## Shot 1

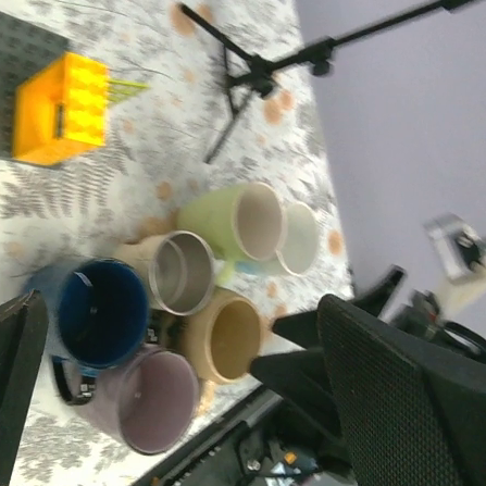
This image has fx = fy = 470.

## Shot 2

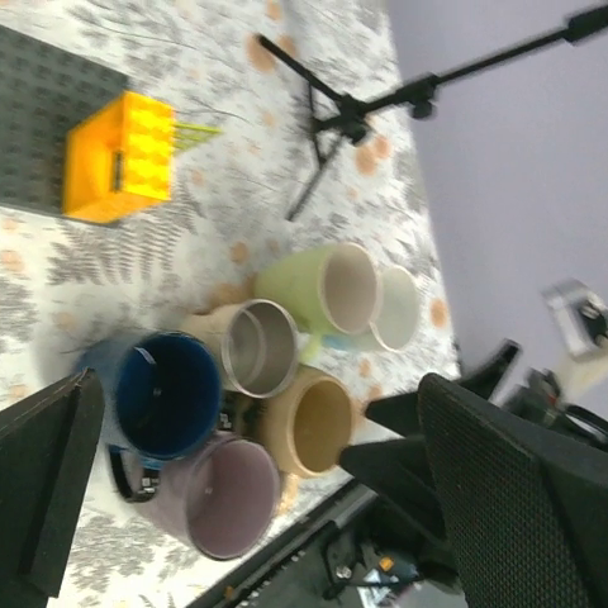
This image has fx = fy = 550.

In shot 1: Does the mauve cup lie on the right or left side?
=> left
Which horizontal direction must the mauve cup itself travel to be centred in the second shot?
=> right
